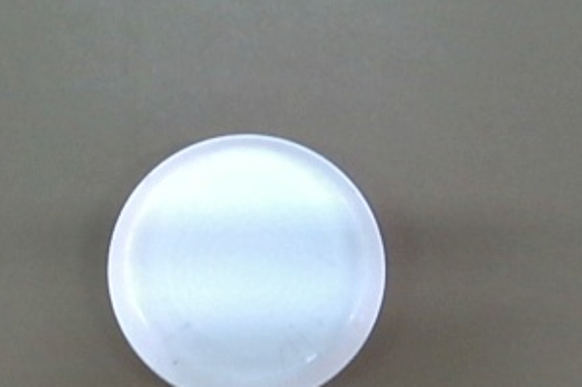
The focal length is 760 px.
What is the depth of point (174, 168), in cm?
50.2
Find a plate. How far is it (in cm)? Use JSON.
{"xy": [246, 246], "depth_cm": 52.0}
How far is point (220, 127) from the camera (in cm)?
50.9
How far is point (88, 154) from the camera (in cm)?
51.1
